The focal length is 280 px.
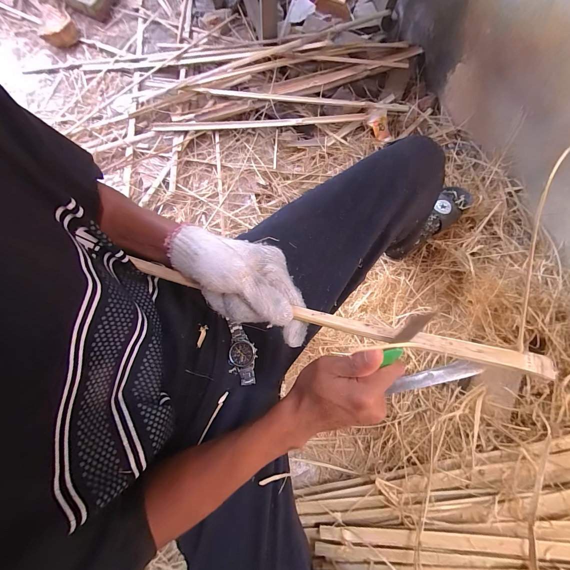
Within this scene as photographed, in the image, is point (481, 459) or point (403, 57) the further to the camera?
point (403, 57)

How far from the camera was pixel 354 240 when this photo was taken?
0.359 meters

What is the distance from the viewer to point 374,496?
0.582m

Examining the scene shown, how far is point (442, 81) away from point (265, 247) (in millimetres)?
1001

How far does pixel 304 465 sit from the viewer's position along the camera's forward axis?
683 millimetres

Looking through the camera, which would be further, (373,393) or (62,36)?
(62,36)

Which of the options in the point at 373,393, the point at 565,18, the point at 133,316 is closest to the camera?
the point at 373,393

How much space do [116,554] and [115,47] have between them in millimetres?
1479

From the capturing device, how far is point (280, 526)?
361 millimetres

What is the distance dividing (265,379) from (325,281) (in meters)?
0.165

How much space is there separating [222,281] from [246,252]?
1.39 inches

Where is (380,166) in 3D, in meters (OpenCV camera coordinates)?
(0.117, -0.146, 0.347)

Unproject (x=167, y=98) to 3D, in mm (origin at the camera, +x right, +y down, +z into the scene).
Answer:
(-386, -615, 933)

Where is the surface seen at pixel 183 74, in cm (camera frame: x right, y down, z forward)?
(-35.4, -73.1, 98.5)

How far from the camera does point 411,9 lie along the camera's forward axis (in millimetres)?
935

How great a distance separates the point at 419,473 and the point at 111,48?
5.351ft

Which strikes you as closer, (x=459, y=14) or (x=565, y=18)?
(x=565, y=18)

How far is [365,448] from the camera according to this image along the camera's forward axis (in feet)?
2.208

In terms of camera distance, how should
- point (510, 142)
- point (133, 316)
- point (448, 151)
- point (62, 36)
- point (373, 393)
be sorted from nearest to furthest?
point (373, 393), point (133, 316), point (510, 142), point (448, 151), point (62, 36)

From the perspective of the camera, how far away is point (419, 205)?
1.137ft

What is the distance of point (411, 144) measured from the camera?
339mm

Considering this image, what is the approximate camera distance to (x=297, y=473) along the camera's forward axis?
2.201ft

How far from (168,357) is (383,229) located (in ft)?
1.012
